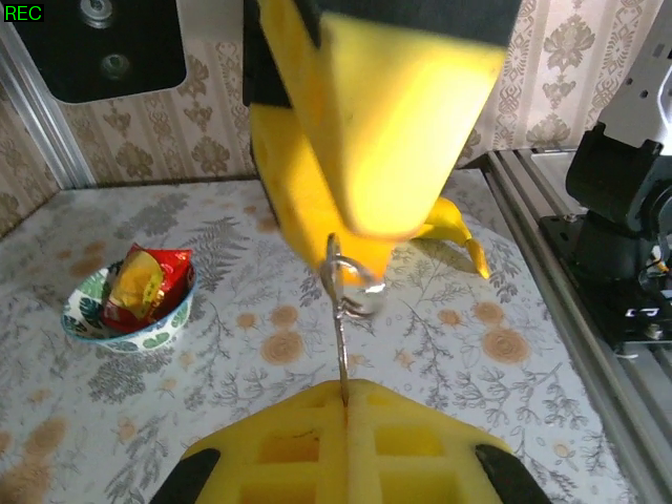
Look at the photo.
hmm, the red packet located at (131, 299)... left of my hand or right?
Left
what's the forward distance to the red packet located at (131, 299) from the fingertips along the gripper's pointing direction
25.8cm
